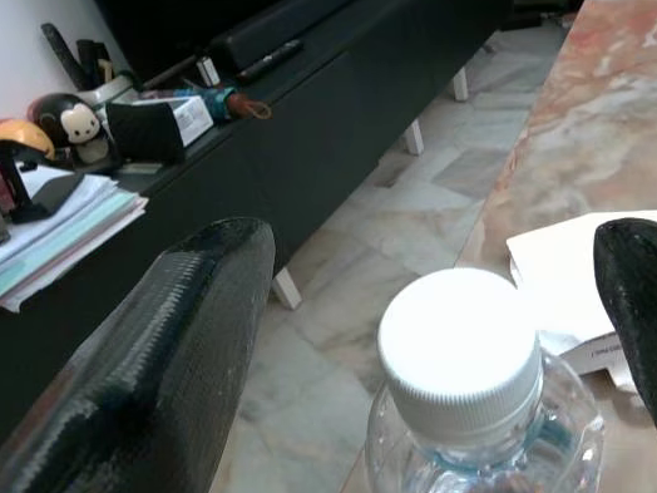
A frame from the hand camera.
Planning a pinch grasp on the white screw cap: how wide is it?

2.6 centimetres

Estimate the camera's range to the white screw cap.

8.6 centimetres

